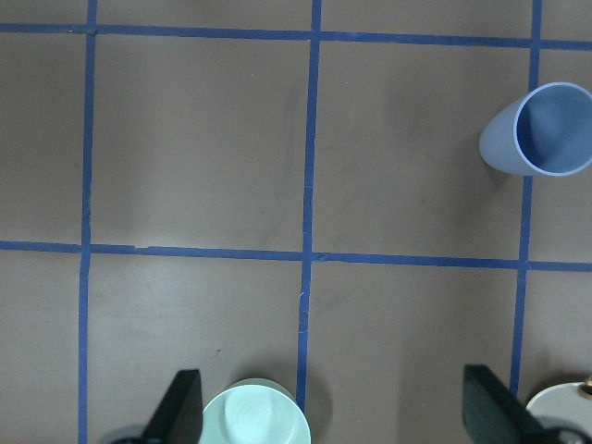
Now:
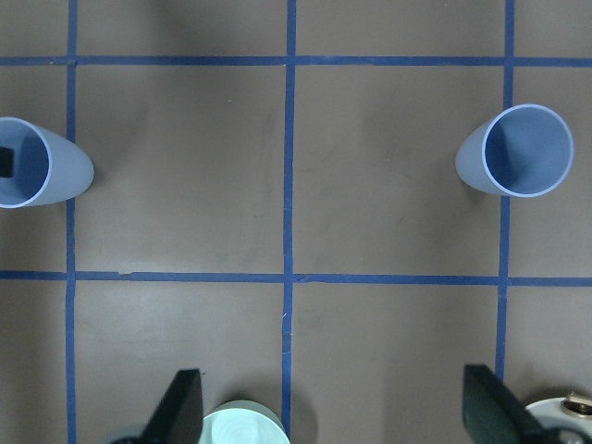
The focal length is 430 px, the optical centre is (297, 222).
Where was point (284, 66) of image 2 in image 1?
[308, 41]
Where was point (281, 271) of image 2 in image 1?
[300, 249]
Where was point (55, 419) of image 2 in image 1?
[66, 394]
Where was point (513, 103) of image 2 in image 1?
[541, 83]
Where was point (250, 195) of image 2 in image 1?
[270, 171]
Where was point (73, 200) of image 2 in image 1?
[89, 170]
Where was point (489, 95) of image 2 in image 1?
[515, 77]
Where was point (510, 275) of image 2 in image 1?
[530, 259]
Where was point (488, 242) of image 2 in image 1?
[509, 225]
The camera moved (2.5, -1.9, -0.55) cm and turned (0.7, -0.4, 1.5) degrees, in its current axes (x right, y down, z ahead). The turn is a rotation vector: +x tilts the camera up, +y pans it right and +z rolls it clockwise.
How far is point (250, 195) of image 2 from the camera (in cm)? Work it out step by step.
Match in image 1: (270, 171)
Lens distortion: small
With the camera's turn undone = (270, 171) rotated by (-0.7, 0.4, -1.5) degrees = (272, 177)
Shift in x = 272 - 250 = 22 px
Pixels from centre = 272 - 297 = -25 px
Depth = (focal length · move right - pixels from centre · move ahead) / shift = (430 · 2.5 - (-25) · (-0.55)) / 22 = (1075 - 13.75) / 22 = 1061.25 / 22 = 48.2 cm
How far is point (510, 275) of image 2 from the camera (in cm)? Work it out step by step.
Match in image 1: (530, 259)
Lens distortion: small
With the camera's turn undone = (530, 259) rotated by (-0.7, 0.4, -1.5) degrees = (535, 258)
Shift in x = 535 - 510 = 25 px
Pixels from centre = 535 - 297 = 238 px
Depth = (focal length · move right - pixels from centre · move ahead) / shift = (430 · 2.5 - 238 · (-0.55)) / 25 = (1075 - (-130.9)) / 25 = 1205.9 / 25 = 48.2 cm
